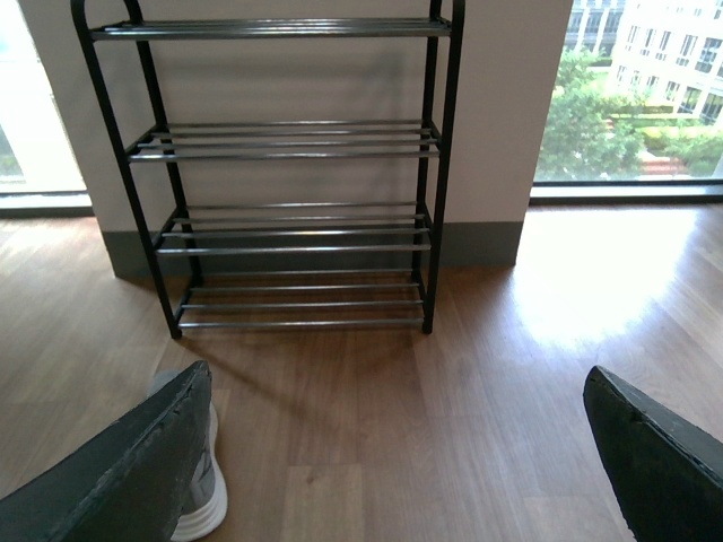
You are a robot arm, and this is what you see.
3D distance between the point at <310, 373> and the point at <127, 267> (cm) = 53.9
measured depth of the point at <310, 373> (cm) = 78.5
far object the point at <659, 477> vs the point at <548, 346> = point at <548, 346>
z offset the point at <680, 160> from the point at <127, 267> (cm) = 34.1
